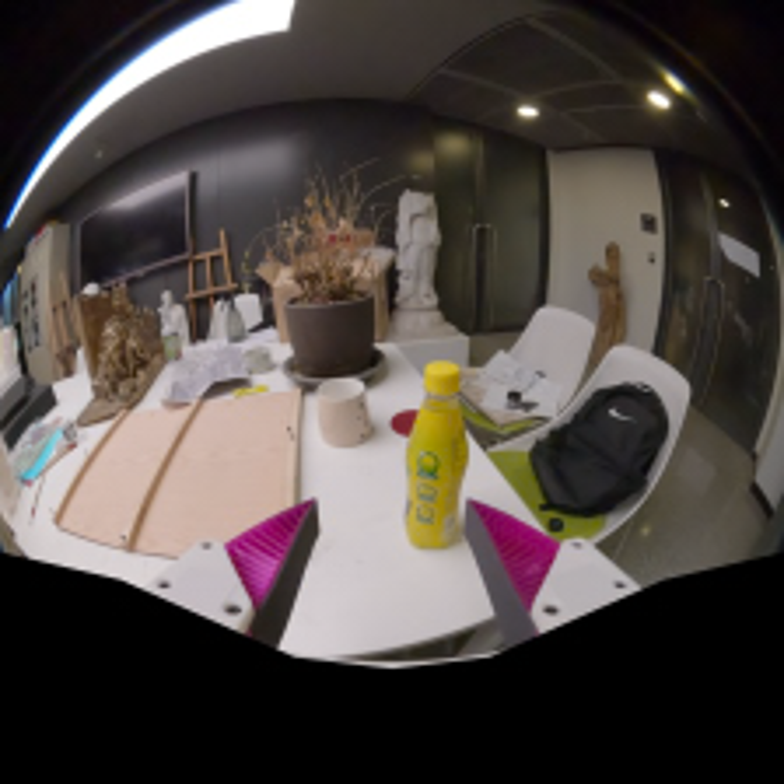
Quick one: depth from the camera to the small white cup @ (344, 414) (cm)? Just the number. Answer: 50.2
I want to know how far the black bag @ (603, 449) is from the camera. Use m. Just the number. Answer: 0.673
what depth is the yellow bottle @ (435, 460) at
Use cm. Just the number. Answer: 27.5
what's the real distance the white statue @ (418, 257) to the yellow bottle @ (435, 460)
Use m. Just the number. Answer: 2.359
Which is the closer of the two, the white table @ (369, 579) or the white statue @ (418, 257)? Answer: white table
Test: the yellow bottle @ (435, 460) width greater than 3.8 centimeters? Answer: Yes
